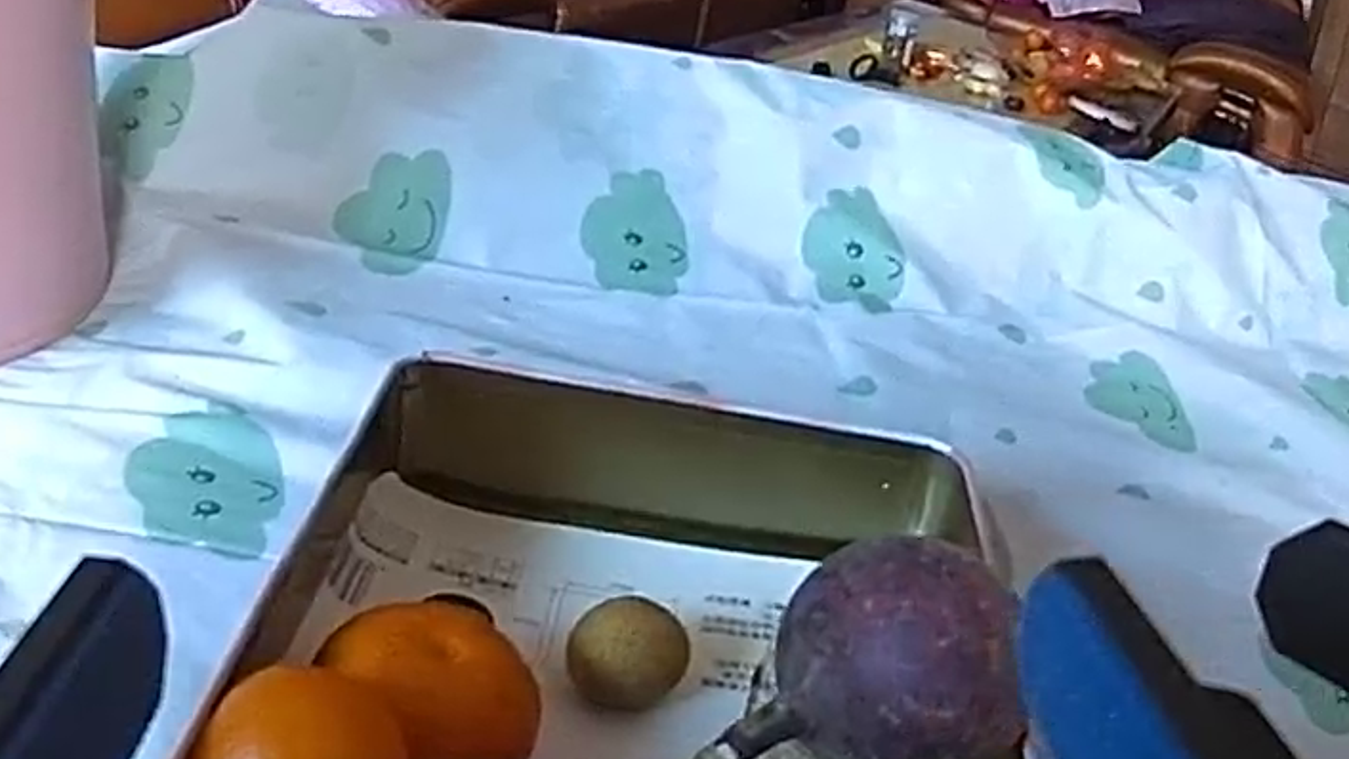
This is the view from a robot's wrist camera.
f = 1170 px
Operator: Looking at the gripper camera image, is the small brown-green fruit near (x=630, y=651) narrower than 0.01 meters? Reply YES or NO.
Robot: NO
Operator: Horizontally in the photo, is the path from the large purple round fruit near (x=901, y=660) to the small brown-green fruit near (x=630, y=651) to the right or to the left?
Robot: left
